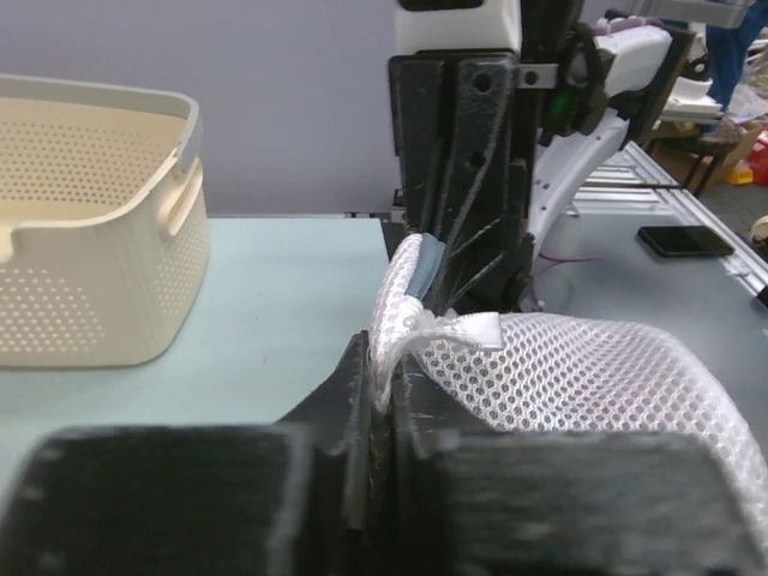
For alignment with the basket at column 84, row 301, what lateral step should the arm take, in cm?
left: 26.7 cm
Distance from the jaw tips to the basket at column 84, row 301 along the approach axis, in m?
about 0.174 m
